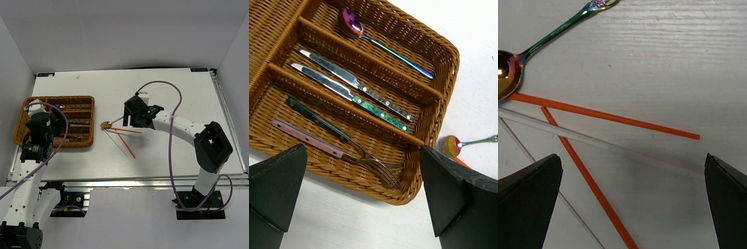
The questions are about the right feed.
1. Fingertip proximity: the thin red chopsticks at (606, 116) or the ornate handle at (552, 32)? Format: JSON
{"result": "thin red chopsticks"}
2. Checking alignment with the pale silver chopsticks at (583, 136): does the arm go left or right? Format: JSON
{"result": "left"}
3. The pale silver chopsticks at (583, 136): still ahead of the fingertips after they advance 10 centimeters in the direction they face? Format: JSON
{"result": false}
